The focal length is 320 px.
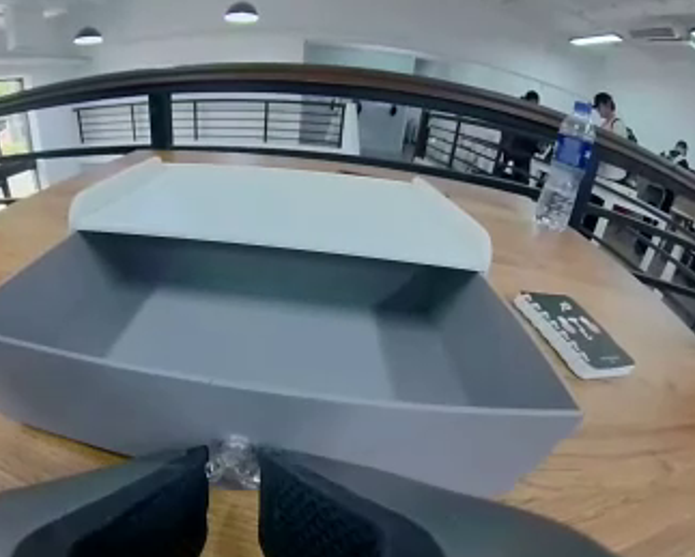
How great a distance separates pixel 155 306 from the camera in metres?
0.18

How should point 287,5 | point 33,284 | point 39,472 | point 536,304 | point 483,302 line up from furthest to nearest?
point 287,5
point 536,304
point 483,302
point 33,284
point 39,472

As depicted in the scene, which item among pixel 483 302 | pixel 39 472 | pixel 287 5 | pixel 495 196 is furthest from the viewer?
pixel 287 5

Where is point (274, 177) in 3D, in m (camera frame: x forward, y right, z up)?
(0.254, -0.056, 0.083)

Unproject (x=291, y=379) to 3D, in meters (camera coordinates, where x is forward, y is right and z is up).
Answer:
(0.157, -0.026, -0.051)

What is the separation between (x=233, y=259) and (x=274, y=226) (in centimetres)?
4.8

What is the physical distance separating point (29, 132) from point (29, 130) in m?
0.04

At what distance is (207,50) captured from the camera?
4.65m

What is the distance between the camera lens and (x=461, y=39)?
15.609 ft

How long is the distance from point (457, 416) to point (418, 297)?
0.400 ft

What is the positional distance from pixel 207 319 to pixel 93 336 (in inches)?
2.73

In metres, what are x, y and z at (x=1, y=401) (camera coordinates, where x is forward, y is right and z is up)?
(0.084, -0.149, -0.056)

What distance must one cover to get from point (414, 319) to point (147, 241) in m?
0.19

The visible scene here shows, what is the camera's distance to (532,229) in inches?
22.43

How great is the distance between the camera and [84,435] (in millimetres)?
97

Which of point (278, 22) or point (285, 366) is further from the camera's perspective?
point (278, 22)

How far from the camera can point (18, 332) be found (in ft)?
0.33

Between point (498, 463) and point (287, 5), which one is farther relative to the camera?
point (287, 5)

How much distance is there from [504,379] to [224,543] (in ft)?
0.47

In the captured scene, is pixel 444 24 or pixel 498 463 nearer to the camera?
pixel 498 463

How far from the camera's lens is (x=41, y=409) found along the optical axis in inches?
3.50

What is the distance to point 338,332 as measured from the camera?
0.658 feet

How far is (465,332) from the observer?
0.19 meters
